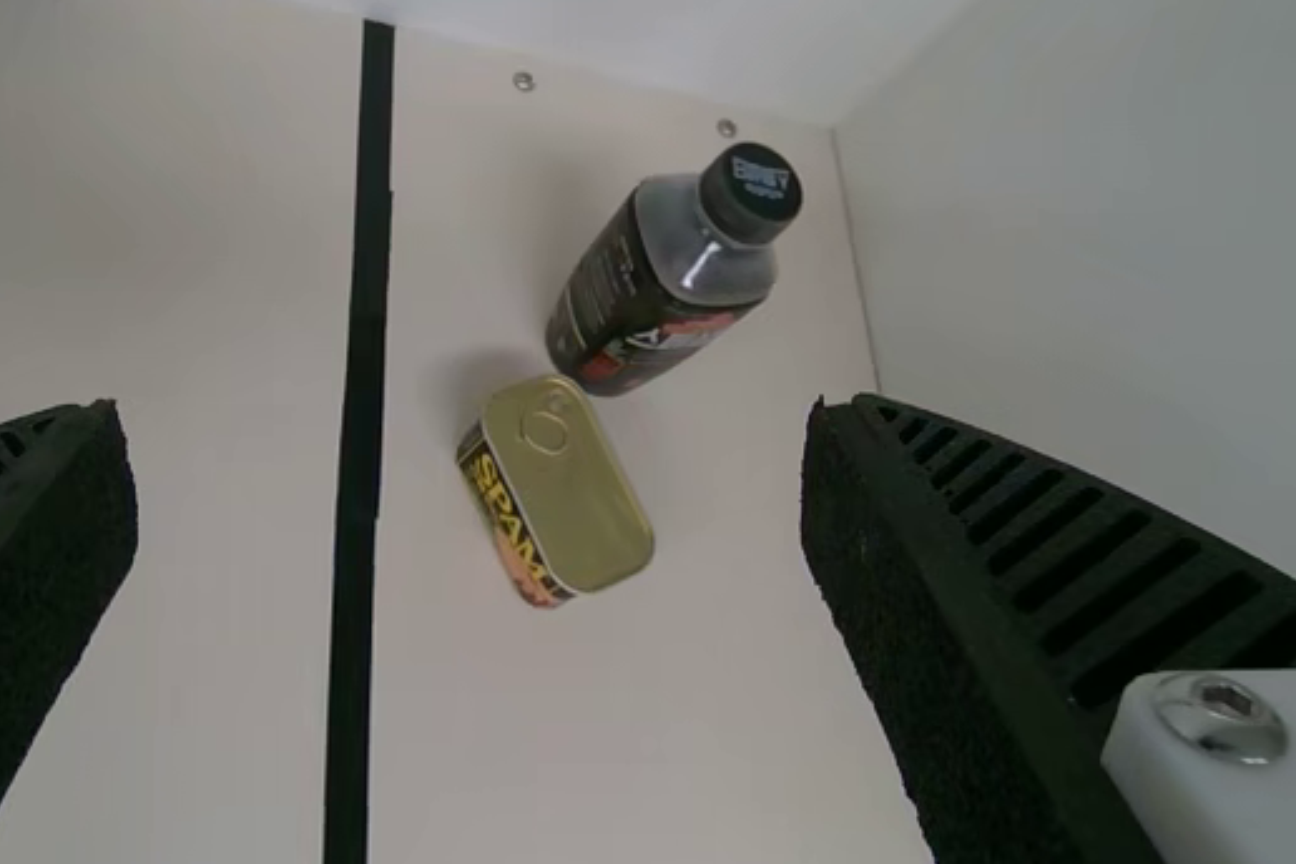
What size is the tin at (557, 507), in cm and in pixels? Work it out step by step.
Actual size ≈ 9.9 cm
Endpoints: (499, 389), (598, 590)
Size in the image = sqrt((598 - 499)^2 + (590 - 389)^2) = 224 px
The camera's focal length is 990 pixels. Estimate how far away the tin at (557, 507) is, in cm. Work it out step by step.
Depth = focal length * actual size / size in the image = 990 * 9.9 / 224 = 43.8 cm
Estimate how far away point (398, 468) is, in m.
0.468
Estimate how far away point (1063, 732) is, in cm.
6.6
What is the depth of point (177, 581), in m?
0.413
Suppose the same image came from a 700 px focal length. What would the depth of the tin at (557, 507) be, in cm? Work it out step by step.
Depth = focal length * actual size / size in the image = 700 * 9.9 / 224 = 30.9 cm
